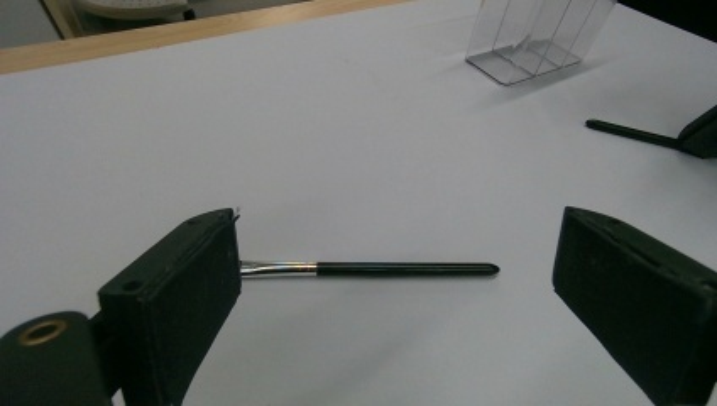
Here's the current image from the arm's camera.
Checking: how far is the spot at pixel (203,53) from my camera right now?
0.344 m
If I'm looking through this camera, how far away is the spot at pixel (156,119)?
0.277 m
Compared with the spot at pixel (574,352), is the spot at pixel (266,87) closer to the camera? (Y/N)
N
Tell me the distance from the viewpoint to the spot at pixel (662,330).
0.066 m
